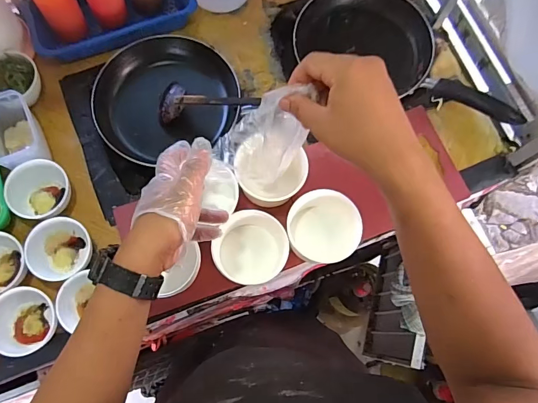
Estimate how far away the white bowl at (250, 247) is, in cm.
57.3
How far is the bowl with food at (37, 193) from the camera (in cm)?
59.3
